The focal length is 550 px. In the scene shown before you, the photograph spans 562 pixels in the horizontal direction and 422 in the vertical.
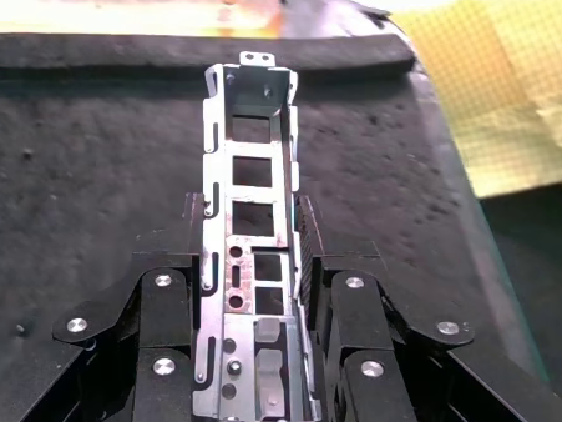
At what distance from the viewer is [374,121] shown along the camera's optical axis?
256 millimetres

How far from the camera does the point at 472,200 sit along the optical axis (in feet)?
0.813

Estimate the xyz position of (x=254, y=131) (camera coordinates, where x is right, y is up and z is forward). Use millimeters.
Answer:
(-9, 26, 182)

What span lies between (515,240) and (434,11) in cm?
15.0

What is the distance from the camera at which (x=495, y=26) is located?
342 millimetres

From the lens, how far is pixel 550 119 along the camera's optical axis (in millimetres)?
339

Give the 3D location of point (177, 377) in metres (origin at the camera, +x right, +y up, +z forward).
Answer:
(-0.017, -0.027, 0.088)

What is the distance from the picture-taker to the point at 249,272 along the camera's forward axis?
15.1 centimetres

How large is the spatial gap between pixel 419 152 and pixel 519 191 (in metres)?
0.147

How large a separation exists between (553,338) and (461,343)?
250 mm

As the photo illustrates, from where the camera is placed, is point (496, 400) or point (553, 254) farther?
point (553, 254)

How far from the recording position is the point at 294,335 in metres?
0.144

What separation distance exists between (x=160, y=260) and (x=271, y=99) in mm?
78

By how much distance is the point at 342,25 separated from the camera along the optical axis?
297 millimetres

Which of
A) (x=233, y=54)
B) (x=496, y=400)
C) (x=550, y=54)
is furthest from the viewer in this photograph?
(x=550, y=54)

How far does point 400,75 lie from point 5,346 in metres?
0.213

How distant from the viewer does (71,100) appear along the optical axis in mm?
221

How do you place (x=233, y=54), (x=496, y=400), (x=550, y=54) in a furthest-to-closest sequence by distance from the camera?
1. (x=550, y=54)
2. (x=233, y=54)
3. (x=496, y=400)

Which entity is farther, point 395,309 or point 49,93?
point 49,93

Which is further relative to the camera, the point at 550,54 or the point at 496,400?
the point at 550,54

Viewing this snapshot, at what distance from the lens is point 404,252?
0.733ft

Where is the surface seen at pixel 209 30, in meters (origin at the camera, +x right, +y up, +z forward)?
(-0.034, 0.086, 0.257)

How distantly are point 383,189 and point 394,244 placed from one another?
1.03 inches
